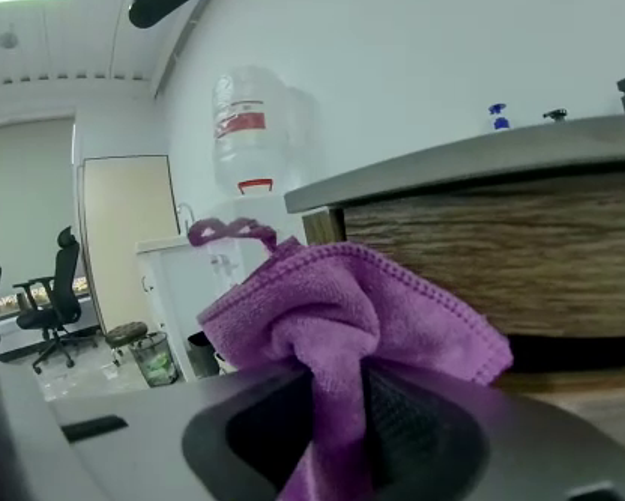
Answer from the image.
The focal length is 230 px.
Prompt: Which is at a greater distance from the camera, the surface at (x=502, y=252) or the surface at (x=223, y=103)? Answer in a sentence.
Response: I'd go with the surface at (x=223, y=103).

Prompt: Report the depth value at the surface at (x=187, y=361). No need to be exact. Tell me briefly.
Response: About 115 cm.

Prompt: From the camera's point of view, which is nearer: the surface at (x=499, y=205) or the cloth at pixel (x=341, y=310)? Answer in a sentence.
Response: The nearer one is the surface at (x=499, y=205).

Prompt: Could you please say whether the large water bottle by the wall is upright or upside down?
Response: Upside down, on the dispenser.

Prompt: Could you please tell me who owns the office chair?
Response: Sorry, the photo can't tell.

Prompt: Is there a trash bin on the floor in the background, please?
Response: Yes, there is a bin on the floor in the background.

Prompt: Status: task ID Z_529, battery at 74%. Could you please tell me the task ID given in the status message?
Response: The task ID is Z_529.

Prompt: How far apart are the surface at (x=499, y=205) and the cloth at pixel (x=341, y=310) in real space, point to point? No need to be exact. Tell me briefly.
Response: About 7 cm apart.

